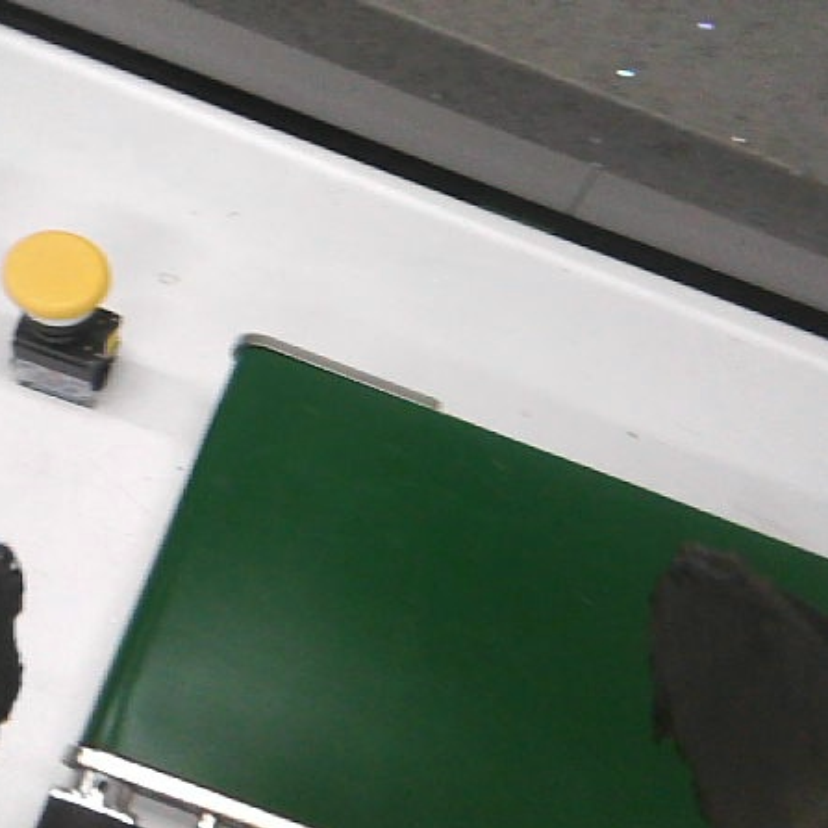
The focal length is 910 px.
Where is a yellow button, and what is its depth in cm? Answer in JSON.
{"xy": [54, 273], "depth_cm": 33.5}
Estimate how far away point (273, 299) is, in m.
0.437
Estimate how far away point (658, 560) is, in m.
0.334
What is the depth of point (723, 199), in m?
0.439
